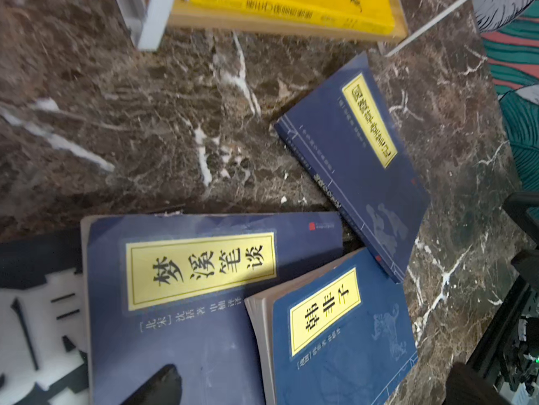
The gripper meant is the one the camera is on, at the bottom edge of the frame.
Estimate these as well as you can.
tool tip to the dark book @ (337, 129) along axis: 0.216 m
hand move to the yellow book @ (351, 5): 0.039 m to the right, 0.135 m up, 0.234 m forward
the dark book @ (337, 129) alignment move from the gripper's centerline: 0.029 m to the right, 0.040 m up
